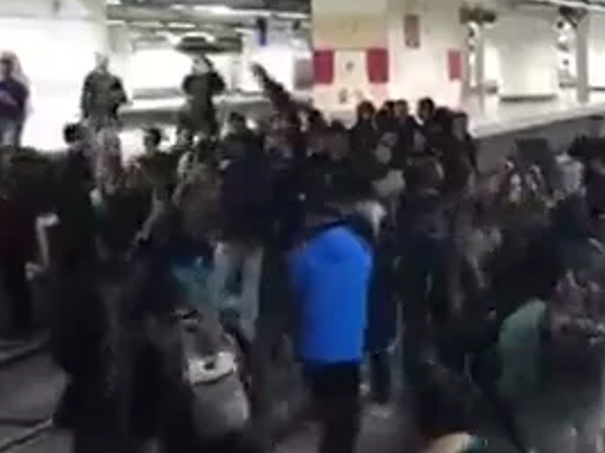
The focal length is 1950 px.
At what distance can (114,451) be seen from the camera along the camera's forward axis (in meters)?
8.29

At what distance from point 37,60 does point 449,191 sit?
10758 millimetres

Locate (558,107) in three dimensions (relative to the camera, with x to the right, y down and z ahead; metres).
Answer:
(6.17, -2.86, 46.72)

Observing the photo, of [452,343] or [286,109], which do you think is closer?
[452,343]

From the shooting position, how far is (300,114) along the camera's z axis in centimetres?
1484

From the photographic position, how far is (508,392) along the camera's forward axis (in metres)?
8.68

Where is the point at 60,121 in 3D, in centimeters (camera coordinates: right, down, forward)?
(-276, -121, 2248)

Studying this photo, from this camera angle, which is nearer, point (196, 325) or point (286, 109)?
point (196, 325)

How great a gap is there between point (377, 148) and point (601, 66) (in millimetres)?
50248

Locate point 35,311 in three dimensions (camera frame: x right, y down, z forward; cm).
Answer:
(-256, 81, 1906)

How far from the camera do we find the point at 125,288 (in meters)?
7.65

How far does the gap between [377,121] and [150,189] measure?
25.7ft

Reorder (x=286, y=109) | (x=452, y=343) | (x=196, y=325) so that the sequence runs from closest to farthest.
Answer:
(x=196, y=325) < (x=452, y=343) < (x=286, y=109)

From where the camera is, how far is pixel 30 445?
14.3 metres

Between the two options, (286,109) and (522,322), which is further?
(286,109)

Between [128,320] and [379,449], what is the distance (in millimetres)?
5421

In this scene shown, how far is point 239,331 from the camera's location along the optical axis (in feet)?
31.5

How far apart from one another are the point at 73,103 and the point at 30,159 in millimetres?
6829

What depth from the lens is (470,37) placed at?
155 feet

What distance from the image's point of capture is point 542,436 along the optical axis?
9190mm

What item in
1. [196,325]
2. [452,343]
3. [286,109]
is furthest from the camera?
[286,109]

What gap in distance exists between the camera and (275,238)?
469 inches

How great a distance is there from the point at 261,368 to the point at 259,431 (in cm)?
336
